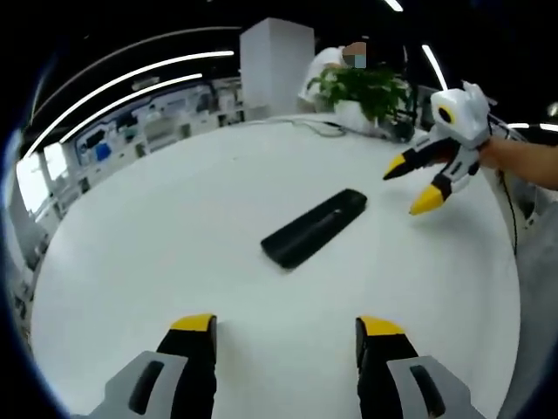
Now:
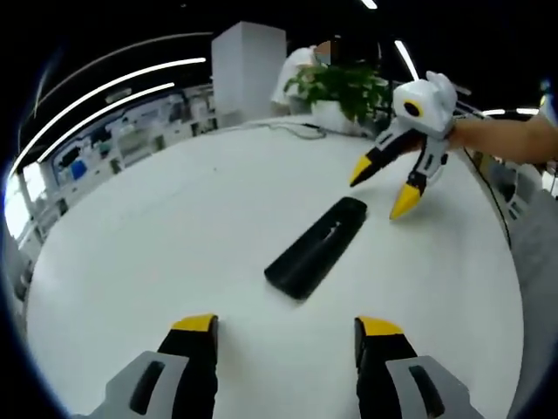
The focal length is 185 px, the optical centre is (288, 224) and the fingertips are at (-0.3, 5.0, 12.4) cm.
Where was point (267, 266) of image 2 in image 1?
[264, 240]
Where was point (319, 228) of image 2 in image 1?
[318, 212]
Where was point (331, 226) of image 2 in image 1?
[329, 212]
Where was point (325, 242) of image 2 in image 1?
[321, 225]
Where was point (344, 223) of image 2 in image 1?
[343, 211]
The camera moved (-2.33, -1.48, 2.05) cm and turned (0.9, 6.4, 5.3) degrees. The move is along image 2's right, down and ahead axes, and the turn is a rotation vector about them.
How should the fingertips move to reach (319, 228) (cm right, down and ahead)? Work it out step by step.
Match in image 1: (318, 212)
Lens distortion: small
Corrected for the turn = (318, 212) rotated by (-0.9, -6.4, -5.3) degrees = (296, 213)
Shift in x = 296 - 319 = -23 px
Pixels from centre = 296 - 288 = 8 px
Depth = (focal length * move right - pixels from centre * move ahead) / shift = (185 * (-2.33) - 8 * 2.05) / (-23) = (-431.05 - 16.4) / (-23) = -447.45 / (-23) = 19.5 cm
Right of the camera = (x - centre x) * depth / focal length = (319 - 288) * 19.5 / 185 = 3.3 cm
Down from the camera = (y - centre y) * depth / focal length = (228 - 224) * 19.5 / 185 = 0.4 cm
From the fingertips = (right, down, depth) - fingertips = (3.3, 0.4, 19.5) - (-0.3, 5.0, 12.4) = (3.6, -4.6, 7.1) cm
Between the fingers? no
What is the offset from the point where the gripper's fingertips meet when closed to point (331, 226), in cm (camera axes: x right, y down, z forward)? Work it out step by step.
Match in image 1: (329, 212)
Lens distortion: small
Corrected for the turn = (329, 212) rotated by (-0.9, -6.4, -5.3) degrees = (307, 212)
Shift in x = 307 - 331 = -24 px
Pixels from centre = 307 - 288 = 19 px
Depth = (focal length * move right - pixels from centre * move ahead) / shift = (185 * (-2.33) - 19 * 2.05) / (-24) = (-431.05 - 38.95) / (-24) = -470 / (-24) = 19.6 cm
Right of the camera = (x - centre x) * depth / focal length = (331 - 288) * 19.6 / 185 = 4.6 cm
Down from the camera = (y - centre y) * depth / focal length = (226 - 224) * 19.6 / 185 = 0.2 cm
From the fingertips = (right, down, depth) - fingertips = (4.6, 0.2, 19.6) - (-0.3, 5.0, 12.4) = (4.9, -4.8, 7.2) cm
Between the fingers? no
